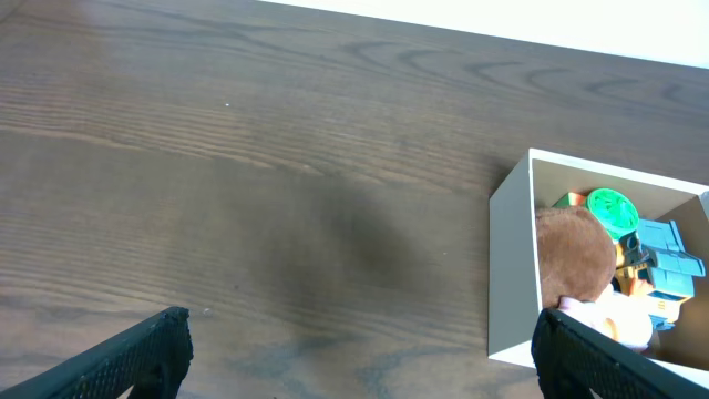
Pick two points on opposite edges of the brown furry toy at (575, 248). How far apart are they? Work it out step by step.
True span ~ 8.5 cm
Endpoints: (572, 206), (580, 301)
Span in the image = sqrt((580 - 572)**2 + (301 - 206)**2) = 95 px
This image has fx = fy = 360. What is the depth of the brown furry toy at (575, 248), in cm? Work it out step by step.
Depth = focal length * true span / span in the image = 360 * 8.5 / 95 = 32.2 cm
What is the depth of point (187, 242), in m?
0.379
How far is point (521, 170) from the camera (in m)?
0.361
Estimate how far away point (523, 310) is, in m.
0.294
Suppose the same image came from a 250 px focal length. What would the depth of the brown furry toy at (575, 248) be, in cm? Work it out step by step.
Depth = focal length * true span / span in the image = 250 * 8.5 / 95 = 22.4 cm
